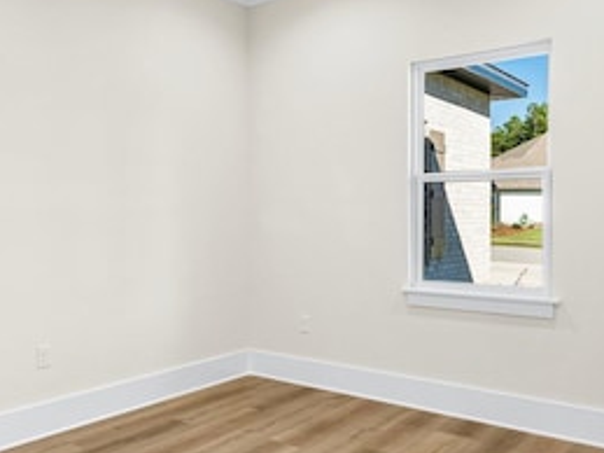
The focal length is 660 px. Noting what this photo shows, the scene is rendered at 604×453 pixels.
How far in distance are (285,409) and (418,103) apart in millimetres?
2090

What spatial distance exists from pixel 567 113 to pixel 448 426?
1.84 metres

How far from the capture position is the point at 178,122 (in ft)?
14.3

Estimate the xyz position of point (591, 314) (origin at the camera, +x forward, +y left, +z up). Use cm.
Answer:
(360, -150, -46)

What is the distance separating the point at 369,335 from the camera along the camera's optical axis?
14.5 feet

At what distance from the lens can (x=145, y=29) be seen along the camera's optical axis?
4.11 metres

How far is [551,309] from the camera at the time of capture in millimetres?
3705

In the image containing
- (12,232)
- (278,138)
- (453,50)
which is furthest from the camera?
(278,138)

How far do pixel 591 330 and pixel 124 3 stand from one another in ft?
10.6

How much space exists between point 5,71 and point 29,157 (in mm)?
457

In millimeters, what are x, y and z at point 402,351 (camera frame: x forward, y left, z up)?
(4268, -618, -787)

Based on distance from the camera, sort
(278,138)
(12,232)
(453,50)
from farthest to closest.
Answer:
(278,138) → (453,50) → (12,232)

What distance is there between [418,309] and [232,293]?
1.39m

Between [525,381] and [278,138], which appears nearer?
[525,381]

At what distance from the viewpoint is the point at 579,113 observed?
362cm

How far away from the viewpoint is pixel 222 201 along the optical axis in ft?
15.6

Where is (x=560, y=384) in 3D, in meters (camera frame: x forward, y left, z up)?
(3.69, -1.38, -0.84)

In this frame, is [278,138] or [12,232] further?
[278,138]

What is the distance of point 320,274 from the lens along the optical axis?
4643 mm

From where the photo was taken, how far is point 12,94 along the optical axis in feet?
11.0

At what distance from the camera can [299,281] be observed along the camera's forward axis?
15.6ft

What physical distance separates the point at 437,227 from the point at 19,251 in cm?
251
